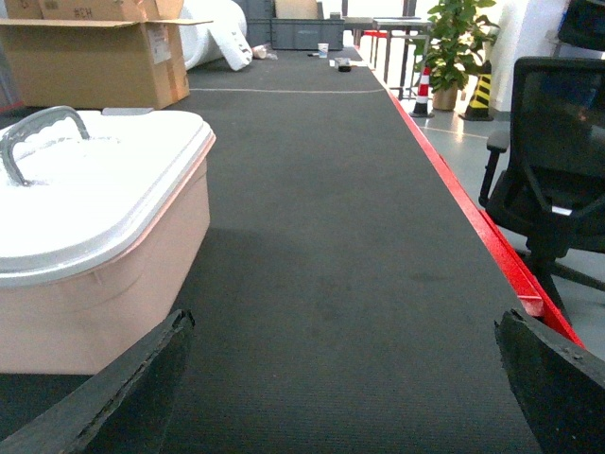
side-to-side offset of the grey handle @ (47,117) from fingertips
Left 25.6 cm

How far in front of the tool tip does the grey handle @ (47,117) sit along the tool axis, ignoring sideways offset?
27.9 cm

